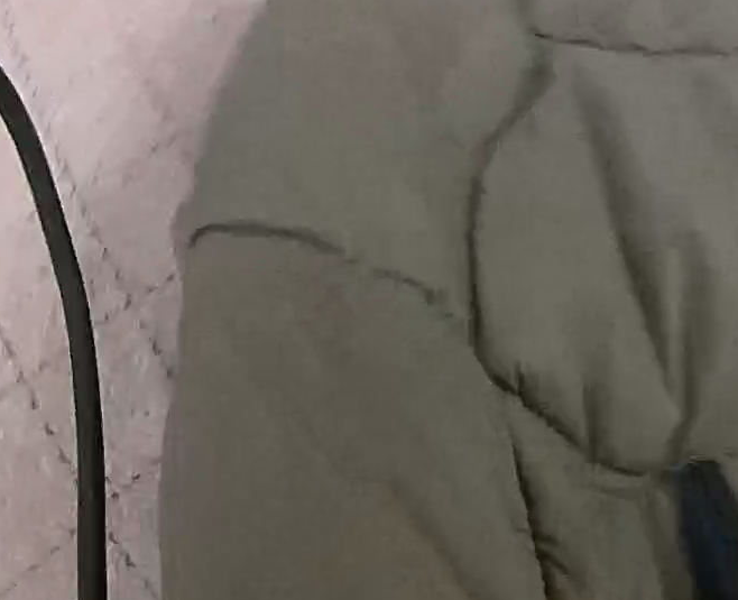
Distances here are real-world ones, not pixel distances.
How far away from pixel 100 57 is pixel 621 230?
0.160 metres

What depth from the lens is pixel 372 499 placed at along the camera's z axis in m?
0.087

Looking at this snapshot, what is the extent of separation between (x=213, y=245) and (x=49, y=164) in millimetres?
96

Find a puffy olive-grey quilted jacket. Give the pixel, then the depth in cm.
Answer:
(648, 278), 11.0 cm

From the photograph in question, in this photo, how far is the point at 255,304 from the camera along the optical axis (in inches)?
3.91

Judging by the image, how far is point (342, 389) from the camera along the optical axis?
9.4cm

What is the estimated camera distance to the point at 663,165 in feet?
0.389

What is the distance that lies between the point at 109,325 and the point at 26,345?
22 millimetres

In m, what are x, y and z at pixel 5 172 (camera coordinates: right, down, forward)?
(-0.100, -0.033, 0.166)

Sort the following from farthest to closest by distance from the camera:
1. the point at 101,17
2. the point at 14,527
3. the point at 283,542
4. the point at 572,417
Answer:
the point at 101,17, the point at 14,527, the point at 572,417, the point at 283,542

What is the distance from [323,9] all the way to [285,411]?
87mm

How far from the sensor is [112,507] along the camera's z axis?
0.473 feet

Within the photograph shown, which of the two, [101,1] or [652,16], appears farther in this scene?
[101,1]

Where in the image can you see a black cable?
(54, 222)

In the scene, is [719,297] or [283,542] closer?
[283,542]

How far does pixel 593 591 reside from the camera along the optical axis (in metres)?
0.094

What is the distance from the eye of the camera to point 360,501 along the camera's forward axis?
86 millimetres

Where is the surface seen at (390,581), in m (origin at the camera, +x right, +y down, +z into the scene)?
(0.002, 0.035, 0.082)

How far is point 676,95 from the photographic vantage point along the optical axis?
127 millimetres
